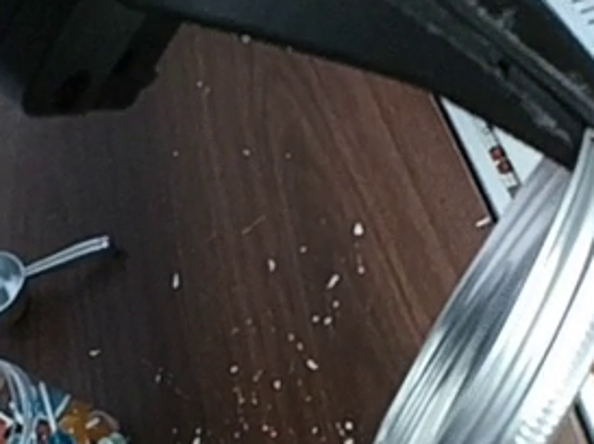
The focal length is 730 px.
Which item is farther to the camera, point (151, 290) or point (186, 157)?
point (186, 157)

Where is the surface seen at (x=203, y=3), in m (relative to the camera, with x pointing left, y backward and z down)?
(0.013, -0.095, -0.029)

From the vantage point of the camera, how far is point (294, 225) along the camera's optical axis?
0.422m

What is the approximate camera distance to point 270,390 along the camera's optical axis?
37.2 cm

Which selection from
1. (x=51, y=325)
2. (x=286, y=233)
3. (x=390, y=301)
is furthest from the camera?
(x=51, y=325)

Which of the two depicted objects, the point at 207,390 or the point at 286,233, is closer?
the point at 207,390

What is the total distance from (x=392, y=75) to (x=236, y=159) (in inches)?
14.75

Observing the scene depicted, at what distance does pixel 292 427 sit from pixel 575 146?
0.283 metres

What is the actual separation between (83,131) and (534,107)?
0.504 meters

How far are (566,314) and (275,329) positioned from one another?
0.315 metres

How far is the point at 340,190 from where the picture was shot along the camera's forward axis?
1.378 feet

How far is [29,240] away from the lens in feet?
1.711

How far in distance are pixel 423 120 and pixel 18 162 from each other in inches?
13.52

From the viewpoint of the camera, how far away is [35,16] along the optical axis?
0.330 feet

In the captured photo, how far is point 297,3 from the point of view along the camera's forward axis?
94 millimetres

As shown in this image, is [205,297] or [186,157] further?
[186,157]

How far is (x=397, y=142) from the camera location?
1.380 ft

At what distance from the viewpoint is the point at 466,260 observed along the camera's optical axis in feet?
1.195

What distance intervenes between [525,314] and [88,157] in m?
0.495

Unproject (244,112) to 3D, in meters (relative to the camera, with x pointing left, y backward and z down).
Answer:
(0.035, -0.488, -0.074)

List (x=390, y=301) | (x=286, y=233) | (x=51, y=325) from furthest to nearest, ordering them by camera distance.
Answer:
(x=51, y=325) > (x=286, y=233) > (x=390, y=301)

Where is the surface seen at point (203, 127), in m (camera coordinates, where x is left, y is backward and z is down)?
(0.064, -0.498, -0.065)

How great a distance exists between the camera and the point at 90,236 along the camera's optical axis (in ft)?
1.618
